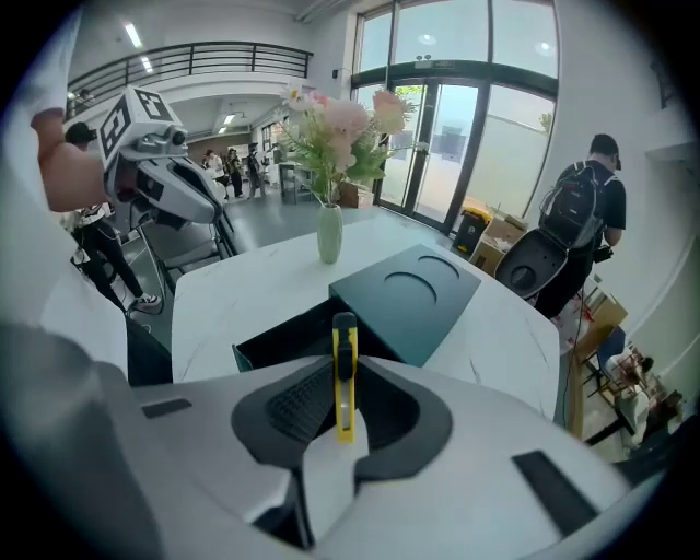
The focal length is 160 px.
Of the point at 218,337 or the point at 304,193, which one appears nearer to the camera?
the point at 218,337

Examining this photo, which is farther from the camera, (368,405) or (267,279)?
(267,279)

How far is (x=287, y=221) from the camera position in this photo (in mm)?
2469

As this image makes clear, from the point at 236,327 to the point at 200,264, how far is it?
1964mm

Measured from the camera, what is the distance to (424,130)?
2010 millimetres

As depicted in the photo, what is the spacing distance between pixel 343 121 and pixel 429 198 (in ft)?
9.934

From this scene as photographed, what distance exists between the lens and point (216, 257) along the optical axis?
64.81 inches

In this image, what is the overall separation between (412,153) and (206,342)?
10.958 feet

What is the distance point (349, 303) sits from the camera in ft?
0.665

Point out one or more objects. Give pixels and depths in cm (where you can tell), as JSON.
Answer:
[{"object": "open tray", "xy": [288, 335], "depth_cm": 20.9}, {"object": "small yellow utility knife", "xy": [343, 341]}]

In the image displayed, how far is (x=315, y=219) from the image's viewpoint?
8.463 ft

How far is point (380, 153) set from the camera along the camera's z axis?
205 millimetres

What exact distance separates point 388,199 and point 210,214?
347.5cm

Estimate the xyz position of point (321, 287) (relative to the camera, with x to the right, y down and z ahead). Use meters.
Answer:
(-0.052, 0.023, 0.320)

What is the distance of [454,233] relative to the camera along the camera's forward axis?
2.419 meters

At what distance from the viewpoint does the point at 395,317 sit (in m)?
0.191

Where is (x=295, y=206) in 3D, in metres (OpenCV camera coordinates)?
(-1.016, -1.356, 3.029)

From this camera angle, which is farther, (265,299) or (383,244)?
(383,244)
